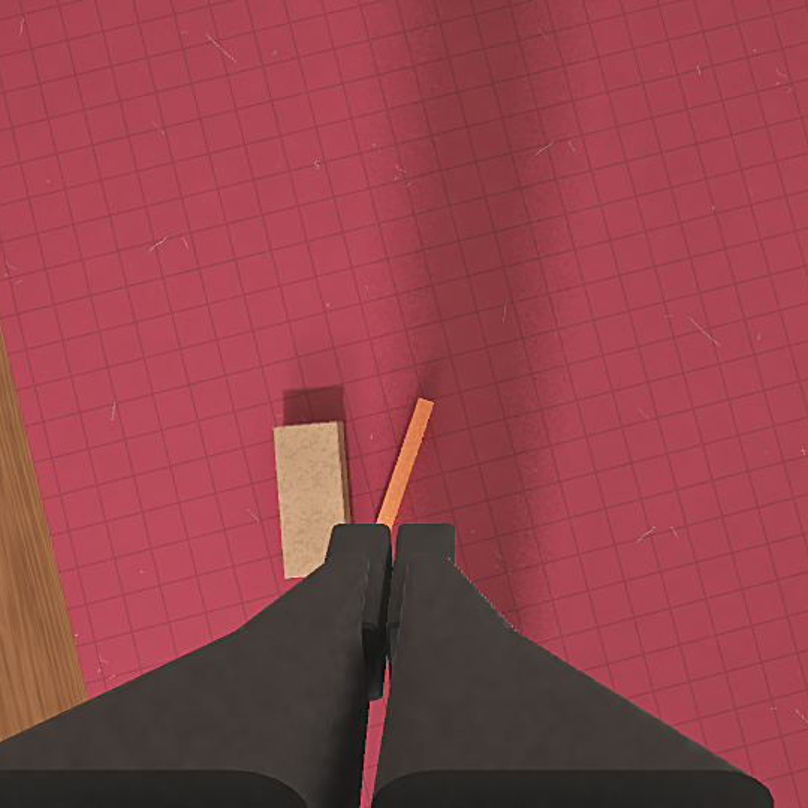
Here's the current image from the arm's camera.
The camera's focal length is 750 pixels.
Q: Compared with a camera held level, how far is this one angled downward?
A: 86 deg
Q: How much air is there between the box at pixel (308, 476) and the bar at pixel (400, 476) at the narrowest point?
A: 1.3 centimeters
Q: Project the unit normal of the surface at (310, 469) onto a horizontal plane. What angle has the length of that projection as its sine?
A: 0 deg
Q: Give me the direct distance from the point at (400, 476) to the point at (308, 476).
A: 4.9 centimeters
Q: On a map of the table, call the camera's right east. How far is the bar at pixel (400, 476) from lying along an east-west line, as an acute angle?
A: 71 deg
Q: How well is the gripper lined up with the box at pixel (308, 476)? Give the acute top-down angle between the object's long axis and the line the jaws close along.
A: 85 deg
